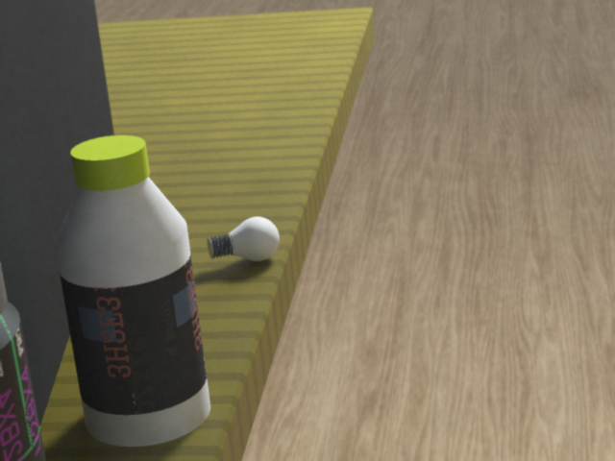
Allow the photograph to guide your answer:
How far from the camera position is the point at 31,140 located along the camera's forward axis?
2.123 feet

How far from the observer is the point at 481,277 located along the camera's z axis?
259.0cm

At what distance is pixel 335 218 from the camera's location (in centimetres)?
292.3

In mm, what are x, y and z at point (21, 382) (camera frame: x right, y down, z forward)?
(-82, 44, 410)

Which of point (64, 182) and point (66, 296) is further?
point (64, 182)

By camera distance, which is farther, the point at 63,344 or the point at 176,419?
the point at 63,344

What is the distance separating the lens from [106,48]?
1.228m

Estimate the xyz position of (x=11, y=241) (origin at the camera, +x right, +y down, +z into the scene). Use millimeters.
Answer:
(-123, 5, 590)

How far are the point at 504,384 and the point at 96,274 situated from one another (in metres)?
1.707

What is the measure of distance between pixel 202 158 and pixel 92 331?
365 mm

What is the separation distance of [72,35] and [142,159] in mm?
234

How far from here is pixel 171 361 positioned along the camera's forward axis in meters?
0.583

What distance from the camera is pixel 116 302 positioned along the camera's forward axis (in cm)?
56.6

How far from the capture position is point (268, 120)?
0.994 m

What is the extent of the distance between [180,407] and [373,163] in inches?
103.92

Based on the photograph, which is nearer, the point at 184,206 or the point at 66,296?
the point at 66,296

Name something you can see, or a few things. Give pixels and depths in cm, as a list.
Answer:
- bulb (247,241): 74.9 cm

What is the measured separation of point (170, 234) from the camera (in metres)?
0.571
